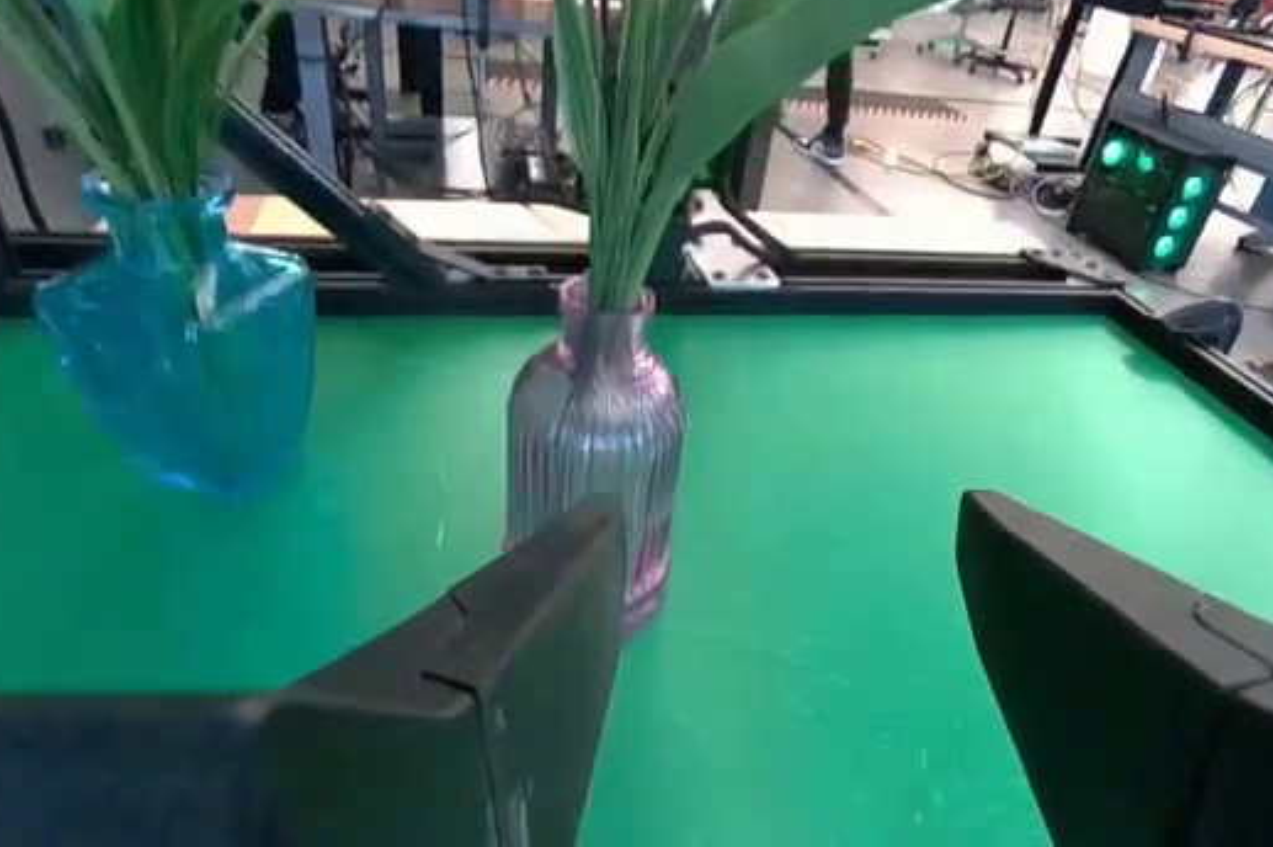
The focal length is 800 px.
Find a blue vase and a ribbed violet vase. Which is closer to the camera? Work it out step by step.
Blue vase: at (178, 318), depth ~ 27.8 cm
Ribbed violet vase: at (594, 400), depth ~ 23.7 cm
Comparison: 23.7 < 27.8
Closer to the camera: ribbed violet vase
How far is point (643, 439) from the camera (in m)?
0.243
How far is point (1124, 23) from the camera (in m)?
3.553
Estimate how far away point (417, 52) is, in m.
2.918
